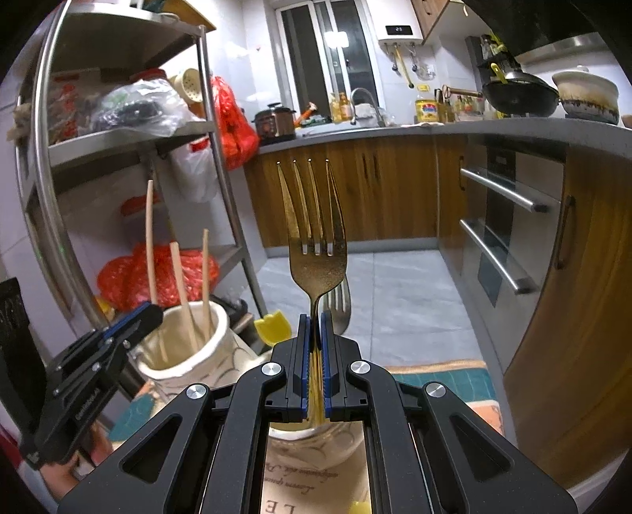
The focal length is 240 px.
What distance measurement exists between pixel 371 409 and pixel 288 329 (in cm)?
11.5

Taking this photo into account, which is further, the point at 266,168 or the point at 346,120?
the point at 346,120

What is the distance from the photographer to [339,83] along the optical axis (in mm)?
1644

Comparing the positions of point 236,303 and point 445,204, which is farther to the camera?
point 445,204

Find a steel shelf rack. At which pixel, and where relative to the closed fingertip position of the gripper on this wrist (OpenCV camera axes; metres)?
(213, 131), offset (-0.316, -0.435, 0.492)

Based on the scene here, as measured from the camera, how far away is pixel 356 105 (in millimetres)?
1618

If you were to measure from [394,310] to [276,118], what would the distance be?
1360 millimetres

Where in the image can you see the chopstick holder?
[185, 356]

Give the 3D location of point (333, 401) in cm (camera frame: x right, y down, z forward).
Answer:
(0.5, 4.5, 6.8)

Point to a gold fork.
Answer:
(313, 229)

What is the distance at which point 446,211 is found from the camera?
46.63 inches

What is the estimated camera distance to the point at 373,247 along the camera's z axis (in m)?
1.56

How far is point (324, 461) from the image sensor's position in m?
0.12

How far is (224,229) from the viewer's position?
1.28 metres

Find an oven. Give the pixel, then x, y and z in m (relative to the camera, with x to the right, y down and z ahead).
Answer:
(509, 221), at (0.538, -0.112, 0.513)

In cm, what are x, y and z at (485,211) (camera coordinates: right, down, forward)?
(58.1, -17.2, 67.6)

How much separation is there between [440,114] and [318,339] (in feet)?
5.87

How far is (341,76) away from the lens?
5.284 ft

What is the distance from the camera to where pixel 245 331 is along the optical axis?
0.91 meters

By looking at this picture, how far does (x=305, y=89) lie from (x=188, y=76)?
1200mm

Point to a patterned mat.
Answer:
[440, 376]

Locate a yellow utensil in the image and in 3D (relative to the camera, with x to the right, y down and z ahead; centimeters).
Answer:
[274,325], at (-3.0, 4.6, 16.7)

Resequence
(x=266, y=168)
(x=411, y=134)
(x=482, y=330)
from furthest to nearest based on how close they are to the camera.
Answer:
1. (x=266, y=168)
2. (x=411, y=134)
3. (x=482, y=330)
